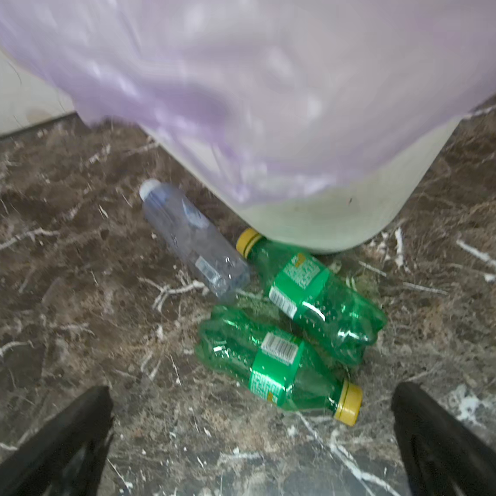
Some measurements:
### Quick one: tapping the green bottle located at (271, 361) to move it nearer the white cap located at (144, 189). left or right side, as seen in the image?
Right.

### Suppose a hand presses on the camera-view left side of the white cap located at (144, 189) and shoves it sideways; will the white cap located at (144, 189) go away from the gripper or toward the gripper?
Toward the gripper.

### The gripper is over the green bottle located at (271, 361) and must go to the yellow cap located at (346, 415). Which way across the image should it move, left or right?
Right.

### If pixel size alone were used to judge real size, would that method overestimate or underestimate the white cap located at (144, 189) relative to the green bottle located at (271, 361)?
Underestimate.

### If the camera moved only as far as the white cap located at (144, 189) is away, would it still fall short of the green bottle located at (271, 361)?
No.

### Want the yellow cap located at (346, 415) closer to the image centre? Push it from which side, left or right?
Right.

